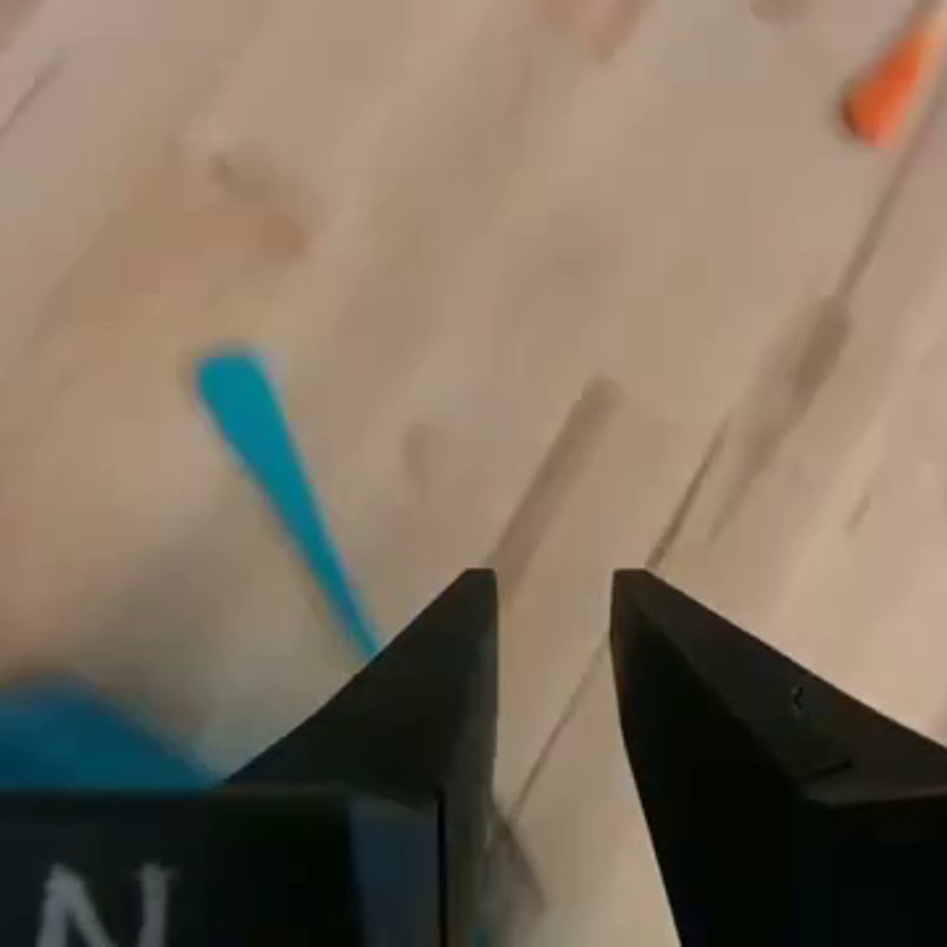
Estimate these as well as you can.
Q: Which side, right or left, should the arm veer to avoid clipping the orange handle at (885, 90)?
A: Left
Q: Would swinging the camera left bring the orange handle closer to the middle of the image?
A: No
